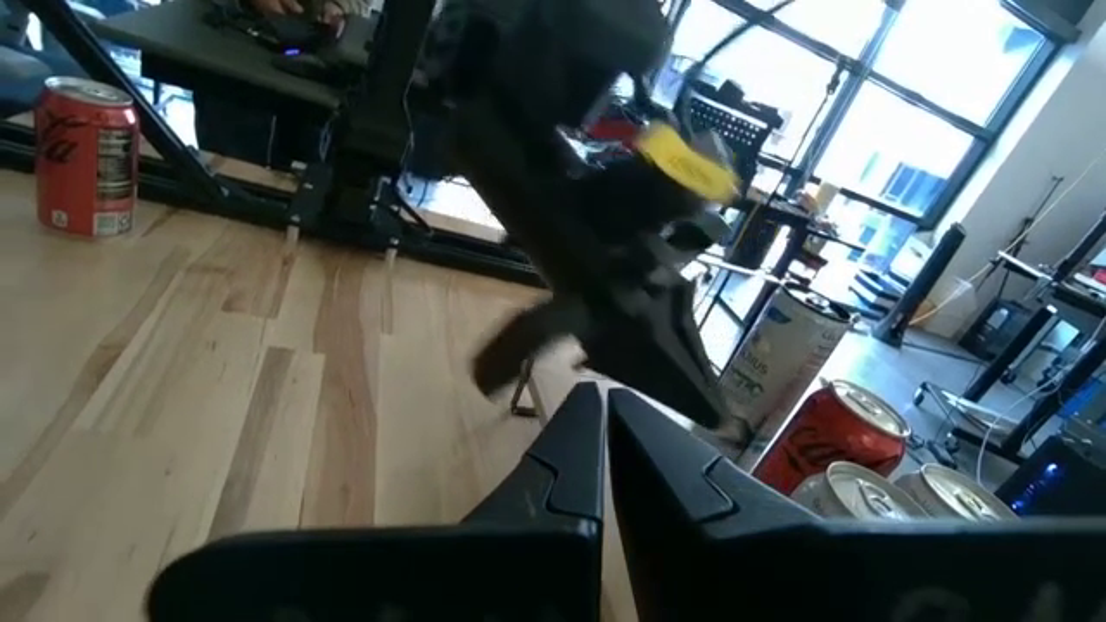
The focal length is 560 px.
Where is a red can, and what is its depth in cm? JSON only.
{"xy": [87, 121], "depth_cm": 44.0}
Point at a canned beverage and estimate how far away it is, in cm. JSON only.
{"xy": [842, 493], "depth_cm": 25.9}
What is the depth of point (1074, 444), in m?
2.285
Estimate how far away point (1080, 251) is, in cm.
263.1
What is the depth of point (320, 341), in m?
0.484
